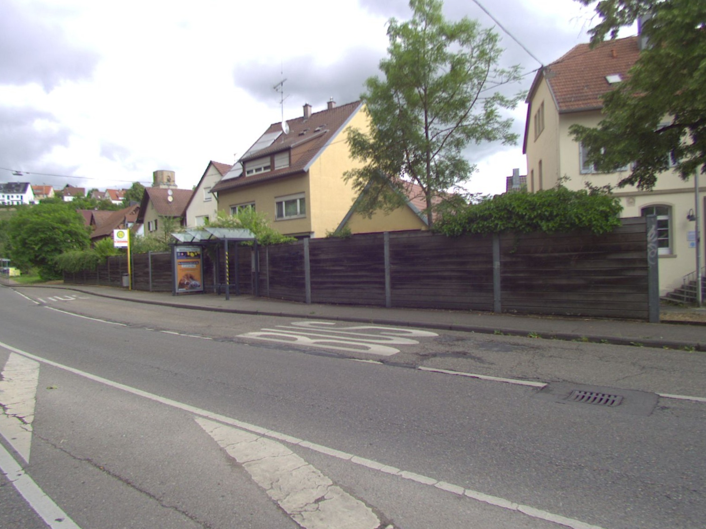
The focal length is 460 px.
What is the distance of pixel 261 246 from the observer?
18.0 metres

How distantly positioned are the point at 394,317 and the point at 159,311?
8895mm

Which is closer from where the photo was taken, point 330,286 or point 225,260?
point 330,286

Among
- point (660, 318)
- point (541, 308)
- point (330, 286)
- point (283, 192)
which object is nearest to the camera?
point (660, 318)

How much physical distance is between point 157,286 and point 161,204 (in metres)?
29.5

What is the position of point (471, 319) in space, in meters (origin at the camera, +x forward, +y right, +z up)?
(10.46, 2.56, -1.18)

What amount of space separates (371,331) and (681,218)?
1798 centimetres

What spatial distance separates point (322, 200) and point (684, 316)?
21.4 meters

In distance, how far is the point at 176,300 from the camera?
18078 millimetres

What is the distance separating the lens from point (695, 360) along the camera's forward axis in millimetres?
6972

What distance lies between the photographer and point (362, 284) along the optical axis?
1367 cm

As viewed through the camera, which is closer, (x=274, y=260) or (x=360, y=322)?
(x=360, y=322)

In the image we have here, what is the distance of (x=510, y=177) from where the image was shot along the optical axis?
5071cm

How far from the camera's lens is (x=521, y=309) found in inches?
439

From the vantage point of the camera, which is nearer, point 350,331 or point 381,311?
point 350,331

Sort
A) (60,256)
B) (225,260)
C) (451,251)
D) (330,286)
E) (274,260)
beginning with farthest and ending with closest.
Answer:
1. (60,256)
2. (225,260)
3. (274,260)
4. (330,286)
5. (451,251)

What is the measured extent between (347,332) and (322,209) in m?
19.4

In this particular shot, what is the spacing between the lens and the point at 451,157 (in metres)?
13.2

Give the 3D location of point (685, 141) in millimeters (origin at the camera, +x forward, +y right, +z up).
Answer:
(11428, 7610, 2770)

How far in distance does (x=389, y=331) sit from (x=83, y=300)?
18288 mm

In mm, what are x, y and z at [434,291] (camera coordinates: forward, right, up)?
(12356, 2095, -669)

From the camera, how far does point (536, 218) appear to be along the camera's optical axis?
1065 centimetres

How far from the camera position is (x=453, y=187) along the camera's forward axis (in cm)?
1294
